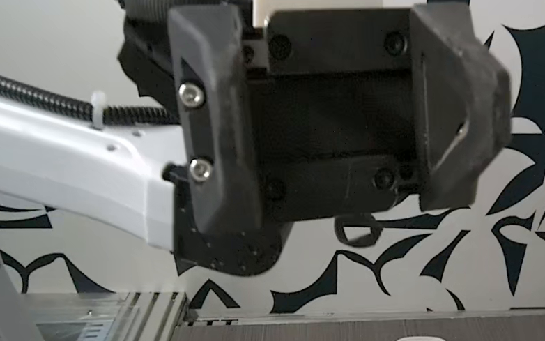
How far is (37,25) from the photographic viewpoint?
674 millimetres

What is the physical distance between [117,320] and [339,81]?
0.73 m

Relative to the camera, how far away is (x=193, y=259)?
30.0 cm

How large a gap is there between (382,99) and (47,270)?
2.642 ft

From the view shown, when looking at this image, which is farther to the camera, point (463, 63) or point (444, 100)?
point (444, 100)

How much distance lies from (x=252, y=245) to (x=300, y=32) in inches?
5.60

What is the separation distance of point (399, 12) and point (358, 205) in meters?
0.07

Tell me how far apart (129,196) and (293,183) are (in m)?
0.16

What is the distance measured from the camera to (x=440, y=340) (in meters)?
0.63

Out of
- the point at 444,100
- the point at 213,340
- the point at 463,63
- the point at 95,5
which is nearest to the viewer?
the point at 463,63

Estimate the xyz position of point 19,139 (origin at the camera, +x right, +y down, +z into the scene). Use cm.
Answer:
(-13.9, -1.5, 31.9)

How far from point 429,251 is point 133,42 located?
0.63 metres

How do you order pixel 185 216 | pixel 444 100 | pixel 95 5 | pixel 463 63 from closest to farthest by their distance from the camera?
pixel 463 63 < pixel 444 100 < pixel 185 216 < pixel 95 5

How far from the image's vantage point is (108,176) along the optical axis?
0.999 feet

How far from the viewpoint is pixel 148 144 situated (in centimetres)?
30.9

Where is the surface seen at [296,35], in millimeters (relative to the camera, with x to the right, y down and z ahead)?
(10, -41, 163)

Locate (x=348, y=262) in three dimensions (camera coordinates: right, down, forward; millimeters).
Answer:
(133, 149, 789)

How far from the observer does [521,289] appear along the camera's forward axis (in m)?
0.76

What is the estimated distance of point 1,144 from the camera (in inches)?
12.76

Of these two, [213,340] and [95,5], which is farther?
[213,340]

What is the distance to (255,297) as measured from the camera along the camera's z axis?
84.0cm

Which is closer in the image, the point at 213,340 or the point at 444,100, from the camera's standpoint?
the point at 444,100

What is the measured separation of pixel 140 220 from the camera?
1.001 feet
